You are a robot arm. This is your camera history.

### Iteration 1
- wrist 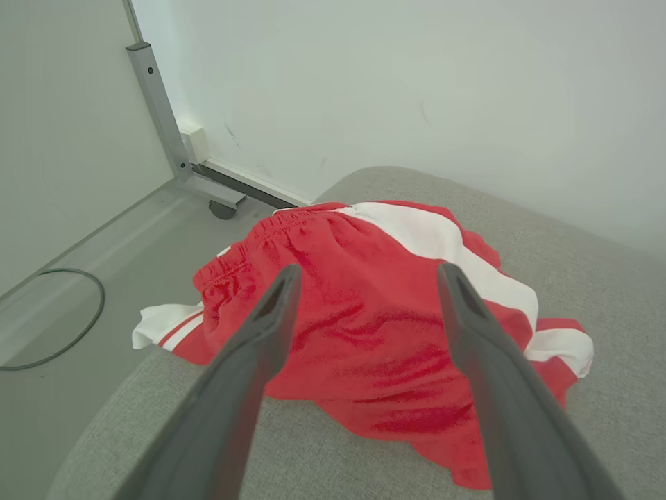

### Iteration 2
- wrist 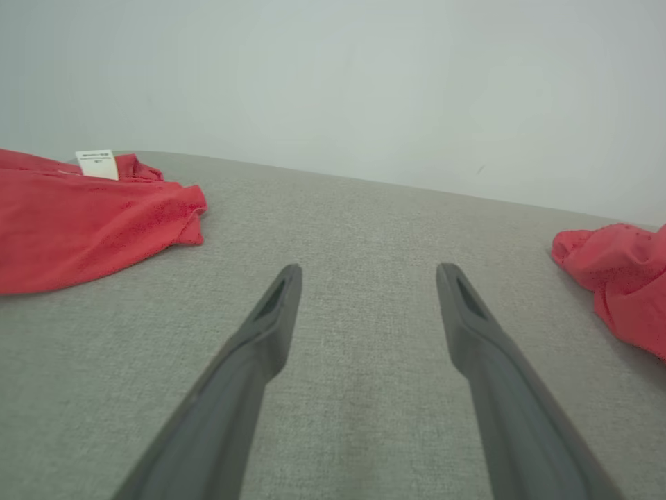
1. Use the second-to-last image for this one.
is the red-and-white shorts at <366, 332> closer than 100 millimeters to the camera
no
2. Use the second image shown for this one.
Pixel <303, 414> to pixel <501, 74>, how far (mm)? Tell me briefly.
They're about 590 millimeters apart.
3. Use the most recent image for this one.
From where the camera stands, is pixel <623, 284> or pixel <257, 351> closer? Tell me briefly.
Pixel <257, 351> sits closer.
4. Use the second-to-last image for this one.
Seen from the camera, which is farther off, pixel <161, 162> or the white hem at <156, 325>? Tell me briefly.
Pixel <161, 162>, I'd say.
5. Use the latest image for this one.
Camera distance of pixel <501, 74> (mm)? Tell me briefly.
That's 529 millimeters.
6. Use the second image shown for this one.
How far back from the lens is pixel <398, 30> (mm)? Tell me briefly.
515 millimeters.
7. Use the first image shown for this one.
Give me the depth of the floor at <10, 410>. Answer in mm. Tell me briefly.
524 millimeters, roughly.
